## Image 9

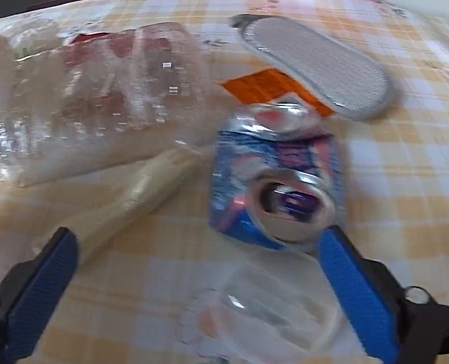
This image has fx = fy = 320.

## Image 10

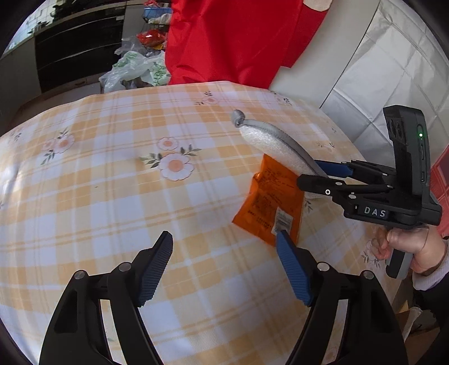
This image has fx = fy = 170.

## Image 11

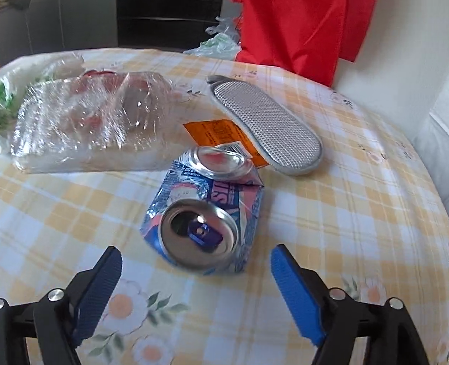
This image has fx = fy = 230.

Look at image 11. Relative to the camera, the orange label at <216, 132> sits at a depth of 9.5 inches.
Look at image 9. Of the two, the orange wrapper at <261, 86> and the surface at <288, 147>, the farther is the orange wrapper at <261, 86>.
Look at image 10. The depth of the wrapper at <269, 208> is 7.0 inches.
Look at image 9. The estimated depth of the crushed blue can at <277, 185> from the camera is 7.0 inches.
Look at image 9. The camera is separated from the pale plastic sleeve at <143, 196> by 7.8 inches.
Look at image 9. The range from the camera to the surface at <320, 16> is 15.4 inches.
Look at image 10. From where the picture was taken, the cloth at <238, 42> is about 10.0 inches away.
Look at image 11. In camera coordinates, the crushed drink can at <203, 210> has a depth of 6.1 inches.
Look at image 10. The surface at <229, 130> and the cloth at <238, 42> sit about 8.0 inches from each other.
